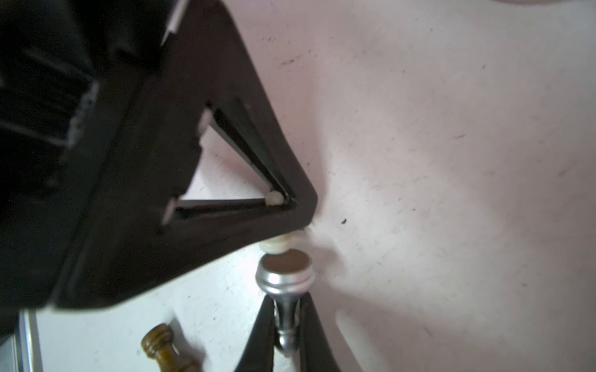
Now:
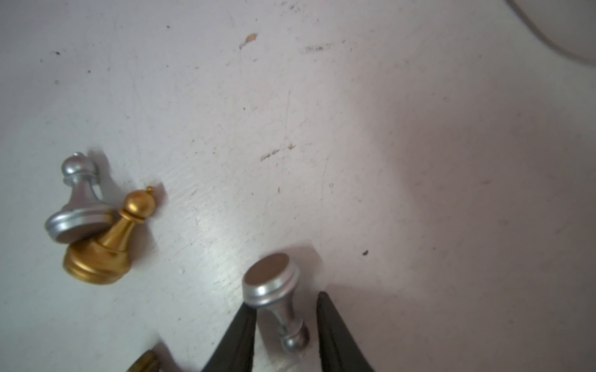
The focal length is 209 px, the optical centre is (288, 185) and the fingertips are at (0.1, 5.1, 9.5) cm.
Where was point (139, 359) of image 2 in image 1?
[155, 328]
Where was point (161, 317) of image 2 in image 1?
[176, 295]
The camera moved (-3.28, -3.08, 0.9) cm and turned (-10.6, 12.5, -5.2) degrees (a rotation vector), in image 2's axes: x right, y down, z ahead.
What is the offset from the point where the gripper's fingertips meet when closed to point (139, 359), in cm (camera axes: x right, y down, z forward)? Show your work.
Same point in image 1: (155, 328)
Lens distortion: small
Corrected for the turn = (155, 328) rotated by (10.6, -12.5, 5.2) degrees = (87, 282)
Parallax in y = 282 - 359 = -77 px
Pixels from centre = 282 - 185 = 97 px
Depth = (focal length * move down - pixels from centre * move ahead) / parallax = (209 * (-3.08) - 97 * 0.9) / (-77) = (-643.72 - 87.3) / (-77) = -731.02 / (-77) = 9.5 cm
Right of the camera ~ -6.7 cm
Down from the camera ~ 7.4 cm
Offset = (right, down, depth) - fingertips = (-6.7, 7.4, 9.5) - (0.1, 5.1, 9.5) = (-6.8, 2.3, 0.0) cm
Between the fingers? no
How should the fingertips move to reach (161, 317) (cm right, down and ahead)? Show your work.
Same point in image 1: (176, 295)
Lens distortion: small
Corrected for the turn = (176, 295) rotated by (10.6, -12.5, 5.2) degrees = (112, 249)
Parallax in y = 249 - 317 = -68 px
Pixels from centre = 249 - 185 = 64 px
Depth = (focal length * move down - pixels from centre * move ahead) / parallax = (209 * (-3.08) - 64 * 0.9) / (-68) = (-643.72 - 57.6) / (-68) = -701.32 / (-68) = 10.3 cm
Right of the camera ~ -6.2 cm
Down from the camera ~ 6.1 cm
Offset = (right, down, depth) - fingertips = (-6.2, 6.1, 10.3) - (0.1, 5.1, 9.5) = (-6.3, 1.0, 0.8) cm
Between the fingers? no
